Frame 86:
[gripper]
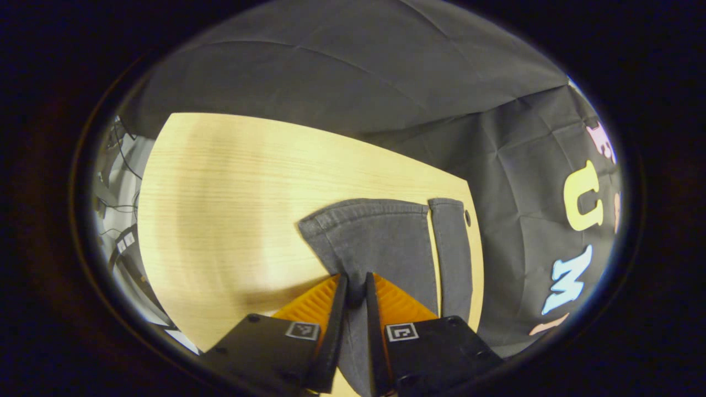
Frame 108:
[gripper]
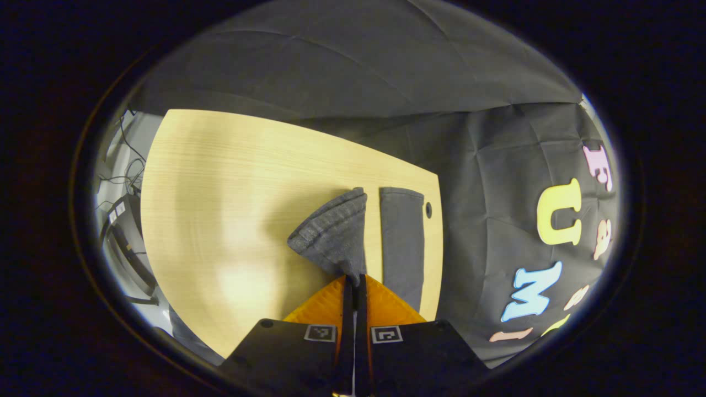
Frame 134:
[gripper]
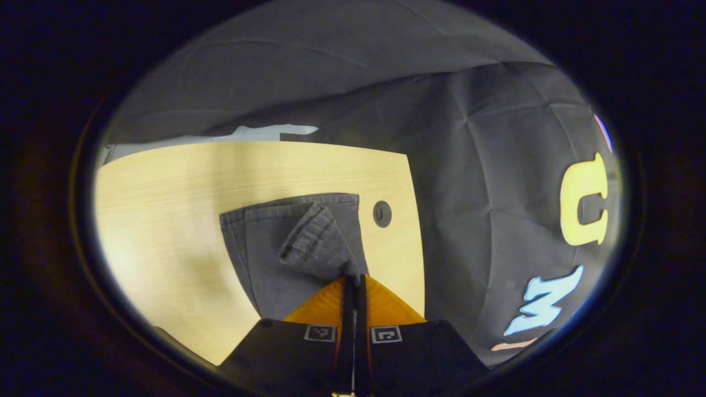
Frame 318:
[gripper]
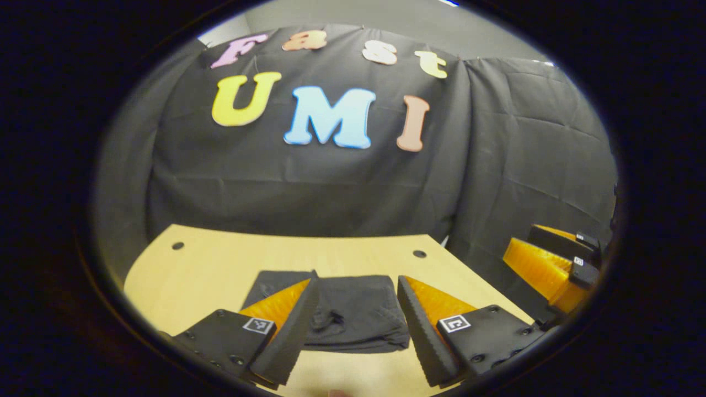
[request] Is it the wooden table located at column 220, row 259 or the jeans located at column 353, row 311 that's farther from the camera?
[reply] the wooden table
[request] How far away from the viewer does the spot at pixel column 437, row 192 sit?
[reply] 38.2 inches
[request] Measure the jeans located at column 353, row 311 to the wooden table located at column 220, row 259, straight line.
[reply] 18.8 inches
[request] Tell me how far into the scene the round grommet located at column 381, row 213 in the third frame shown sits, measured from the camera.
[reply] 16.7 inches
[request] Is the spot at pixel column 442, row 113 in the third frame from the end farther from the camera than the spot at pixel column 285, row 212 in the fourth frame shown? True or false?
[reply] true
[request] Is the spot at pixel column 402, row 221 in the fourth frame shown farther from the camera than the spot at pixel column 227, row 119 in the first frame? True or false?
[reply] true
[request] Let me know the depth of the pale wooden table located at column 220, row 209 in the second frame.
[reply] 6.7 inches
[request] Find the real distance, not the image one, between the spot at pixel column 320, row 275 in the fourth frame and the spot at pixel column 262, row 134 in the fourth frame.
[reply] 29.6 inches
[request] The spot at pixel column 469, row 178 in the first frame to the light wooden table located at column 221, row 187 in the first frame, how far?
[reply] 46.4 inches
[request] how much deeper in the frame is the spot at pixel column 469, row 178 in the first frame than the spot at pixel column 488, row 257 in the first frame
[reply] 7.5 inches
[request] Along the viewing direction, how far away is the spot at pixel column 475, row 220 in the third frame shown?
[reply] 22.5 inches
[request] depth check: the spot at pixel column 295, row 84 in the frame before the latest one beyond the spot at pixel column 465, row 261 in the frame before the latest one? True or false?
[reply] true
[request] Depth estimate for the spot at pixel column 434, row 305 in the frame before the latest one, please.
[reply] 26.3 inches
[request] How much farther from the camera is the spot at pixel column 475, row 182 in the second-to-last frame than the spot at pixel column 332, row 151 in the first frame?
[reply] 13.7 inches
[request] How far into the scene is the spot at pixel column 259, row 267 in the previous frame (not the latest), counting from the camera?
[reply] 8.4 inches
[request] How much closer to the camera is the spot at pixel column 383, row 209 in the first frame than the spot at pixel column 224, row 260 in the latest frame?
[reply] 8.9 inches
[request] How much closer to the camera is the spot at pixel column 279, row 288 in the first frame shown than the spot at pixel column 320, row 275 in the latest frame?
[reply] 14.2 inches
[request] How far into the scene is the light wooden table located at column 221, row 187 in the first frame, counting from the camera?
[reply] 5.0 inches
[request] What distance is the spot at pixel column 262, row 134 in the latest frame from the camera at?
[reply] 28.3 inches
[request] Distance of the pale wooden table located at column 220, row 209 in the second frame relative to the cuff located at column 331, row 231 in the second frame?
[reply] 5.5 inches
